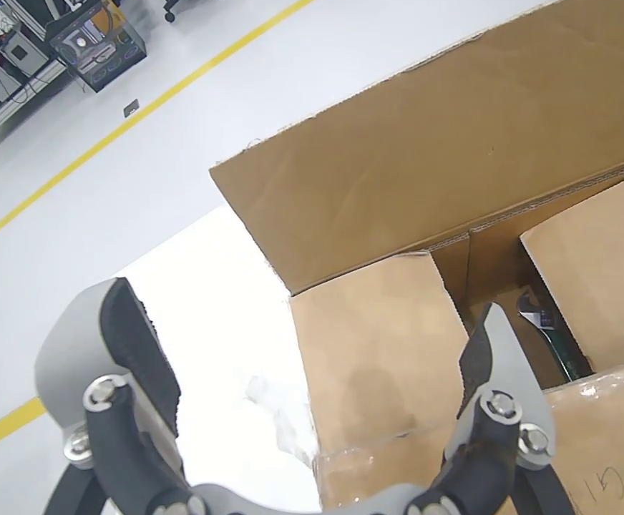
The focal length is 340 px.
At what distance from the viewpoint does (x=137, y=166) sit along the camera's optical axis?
6.199ft

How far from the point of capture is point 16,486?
4.036 feet

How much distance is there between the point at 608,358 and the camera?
0.711 feet

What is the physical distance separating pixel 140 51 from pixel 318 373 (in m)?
2.91

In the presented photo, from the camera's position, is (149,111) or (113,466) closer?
(113,466)

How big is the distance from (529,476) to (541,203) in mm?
238

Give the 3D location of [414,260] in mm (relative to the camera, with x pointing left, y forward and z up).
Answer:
(-79, 264, -3)

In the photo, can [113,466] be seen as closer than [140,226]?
Yes

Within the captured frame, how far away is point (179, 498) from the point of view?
59 mm

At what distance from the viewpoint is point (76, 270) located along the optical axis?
5.538ft

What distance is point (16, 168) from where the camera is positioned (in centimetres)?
244.4

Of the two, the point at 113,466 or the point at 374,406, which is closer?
the point at 113,466

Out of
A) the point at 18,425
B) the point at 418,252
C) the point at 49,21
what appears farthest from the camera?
the point at 49,21

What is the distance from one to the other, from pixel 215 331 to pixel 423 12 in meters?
1.82

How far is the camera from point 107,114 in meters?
2.27

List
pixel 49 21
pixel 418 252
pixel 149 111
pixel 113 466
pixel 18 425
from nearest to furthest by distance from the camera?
pixel 113 466, pixel 418 252, pixel 18 425, pixel 149 111, pixel 49 21

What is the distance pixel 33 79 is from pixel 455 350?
11.636ft

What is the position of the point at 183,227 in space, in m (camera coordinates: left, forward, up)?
(0.578, 1.552, 0.137)

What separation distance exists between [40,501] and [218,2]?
9.787 ft

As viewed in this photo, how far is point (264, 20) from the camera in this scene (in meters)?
2.09

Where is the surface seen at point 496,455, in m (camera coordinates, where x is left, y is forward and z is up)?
(-0.040, 0.069, -0.043)

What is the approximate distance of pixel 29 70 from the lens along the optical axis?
2.55 m

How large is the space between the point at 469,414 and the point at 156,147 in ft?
6.97
